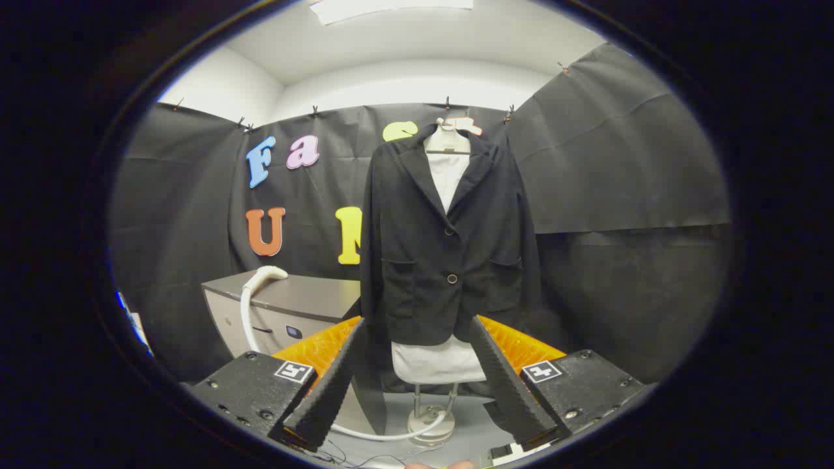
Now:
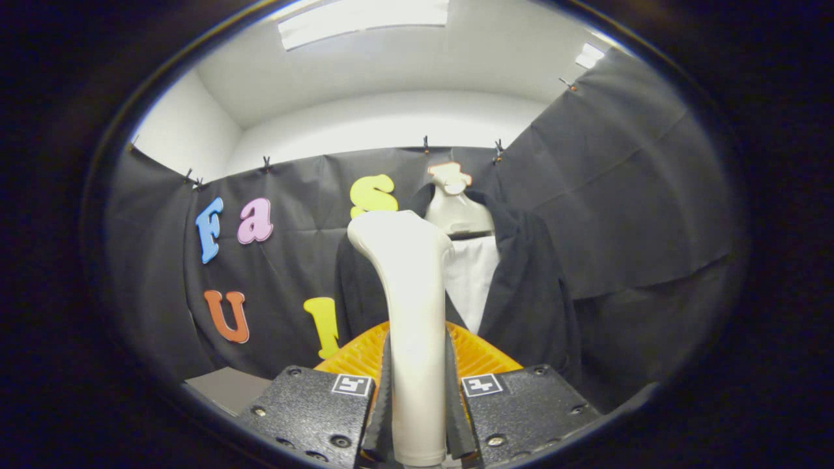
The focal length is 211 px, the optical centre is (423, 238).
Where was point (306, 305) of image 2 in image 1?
[337, 213]
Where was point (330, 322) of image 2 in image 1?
[355, 228]
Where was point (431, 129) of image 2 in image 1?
[453, 91]
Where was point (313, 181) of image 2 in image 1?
[354, 124]
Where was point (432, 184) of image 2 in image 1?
[436, 124]
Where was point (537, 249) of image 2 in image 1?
[496, 167]
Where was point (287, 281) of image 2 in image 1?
[325, 195]
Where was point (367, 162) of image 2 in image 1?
[398, 112]
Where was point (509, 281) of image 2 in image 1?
[472, 178]
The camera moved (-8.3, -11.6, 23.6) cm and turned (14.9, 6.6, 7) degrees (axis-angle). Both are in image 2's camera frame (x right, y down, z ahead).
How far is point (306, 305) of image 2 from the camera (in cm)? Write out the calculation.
In image 1: (337, 213)
Lens distortion: too large to triangulate
Depth by eye ≈ 64.4 cm
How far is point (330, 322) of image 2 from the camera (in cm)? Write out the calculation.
In image 1: (355, 228)
Lens distortion: too large to triangulate
Depth by eye ≈ 64.1 cm
